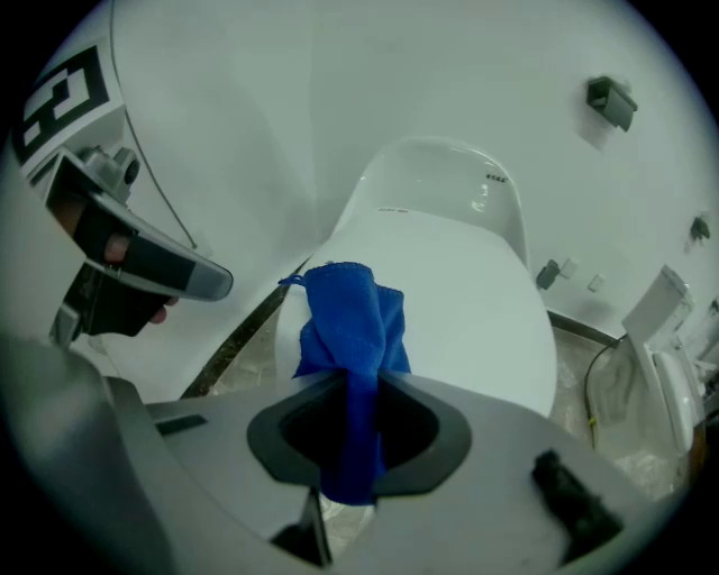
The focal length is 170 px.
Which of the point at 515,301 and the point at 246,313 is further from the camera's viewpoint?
the point at 246,313

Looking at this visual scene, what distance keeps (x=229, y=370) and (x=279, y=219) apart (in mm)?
616

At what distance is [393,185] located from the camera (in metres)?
0.354

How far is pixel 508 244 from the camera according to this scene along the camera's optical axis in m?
0.294

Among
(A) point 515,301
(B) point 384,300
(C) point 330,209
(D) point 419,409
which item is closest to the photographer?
(D) point 419,409

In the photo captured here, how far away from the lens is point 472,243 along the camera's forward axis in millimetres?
274

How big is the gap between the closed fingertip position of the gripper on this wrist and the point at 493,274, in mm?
247

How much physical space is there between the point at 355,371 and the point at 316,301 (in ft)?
0.174

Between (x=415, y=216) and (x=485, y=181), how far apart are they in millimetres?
202

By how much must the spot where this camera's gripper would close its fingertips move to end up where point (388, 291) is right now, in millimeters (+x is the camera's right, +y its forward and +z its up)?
(25, 10, 50)

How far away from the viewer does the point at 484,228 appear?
1.093ft

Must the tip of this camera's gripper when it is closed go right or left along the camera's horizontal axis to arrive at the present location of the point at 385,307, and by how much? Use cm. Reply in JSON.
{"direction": "right", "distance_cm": 2.3}

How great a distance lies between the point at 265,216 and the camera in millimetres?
558

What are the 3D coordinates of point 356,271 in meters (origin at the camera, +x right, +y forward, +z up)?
(-0.004, 0.116, 0.011)

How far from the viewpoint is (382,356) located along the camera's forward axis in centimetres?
10.3

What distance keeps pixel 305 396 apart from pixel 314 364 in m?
0.044

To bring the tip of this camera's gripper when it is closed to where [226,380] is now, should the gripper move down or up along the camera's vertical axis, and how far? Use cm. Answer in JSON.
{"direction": "down", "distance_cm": 28.8}

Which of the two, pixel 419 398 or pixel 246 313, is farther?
pixel 246 313

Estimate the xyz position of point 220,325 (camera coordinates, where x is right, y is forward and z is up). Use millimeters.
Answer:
(-495, 487, -135)

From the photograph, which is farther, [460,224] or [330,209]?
[330,209]

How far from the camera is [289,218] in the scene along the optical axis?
2.212ft

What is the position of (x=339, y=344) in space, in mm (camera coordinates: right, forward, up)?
(-14, 103, -36)

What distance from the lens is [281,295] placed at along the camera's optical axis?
727mm

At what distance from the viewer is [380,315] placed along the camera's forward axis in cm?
11.0

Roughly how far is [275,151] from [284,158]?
51 mm

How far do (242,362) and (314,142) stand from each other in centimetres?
94.6

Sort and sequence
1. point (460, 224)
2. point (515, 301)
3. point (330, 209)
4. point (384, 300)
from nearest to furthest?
point (384, 300) → point (515, 301) → point (460, 224) → point (330, 209)
